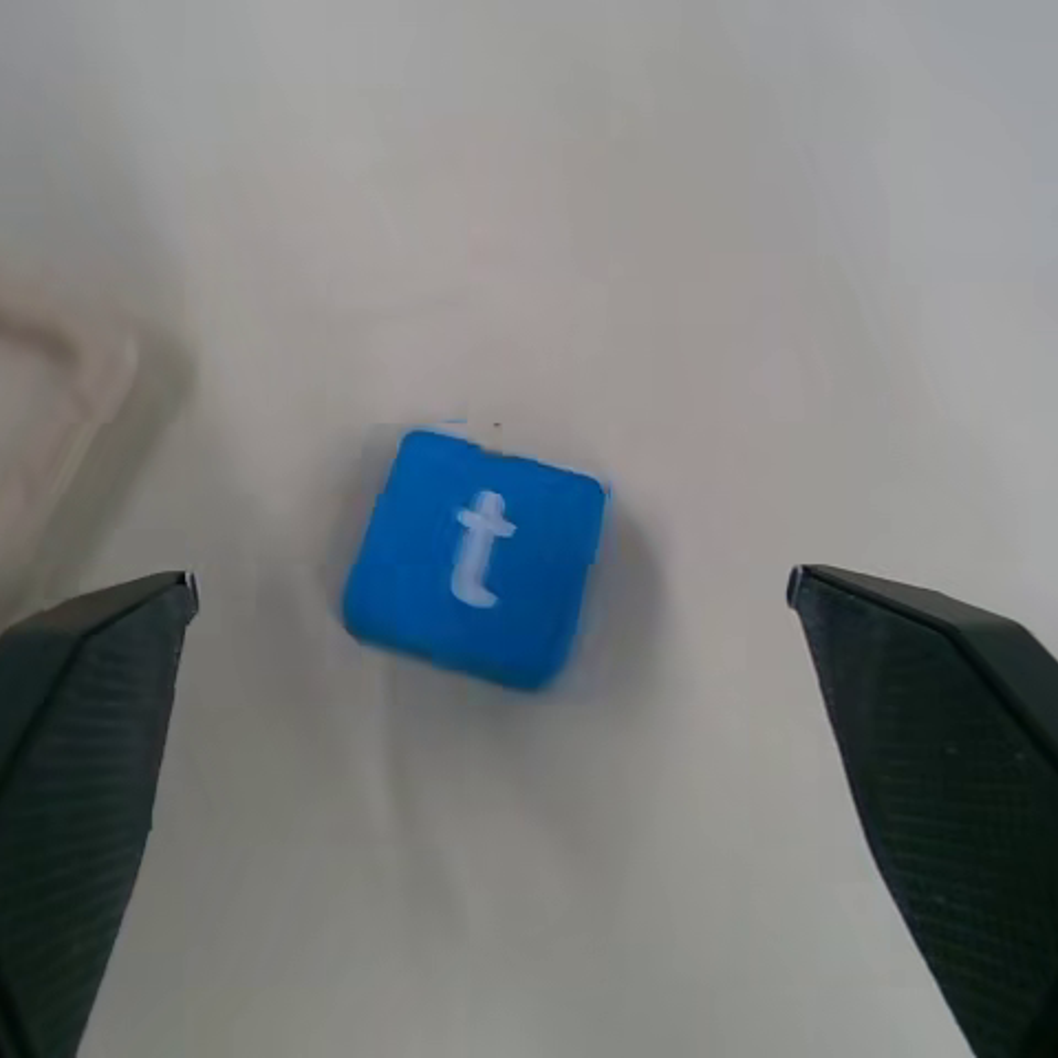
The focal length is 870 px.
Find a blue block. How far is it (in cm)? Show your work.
Location: (479, 545)
Opposite edges: (367, 529), (583, 590)
Size in pixels = sqrt((583 - 367)**2 + (590 - 529)**2) = 224 px
Physical size ~ 3.1 cm
Distance = focal length * physical size / size in pixels = 870 * 3.1 / 224 = 12.0 cm
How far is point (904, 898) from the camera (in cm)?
8.1
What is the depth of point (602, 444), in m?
0.14
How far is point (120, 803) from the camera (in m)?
0.08
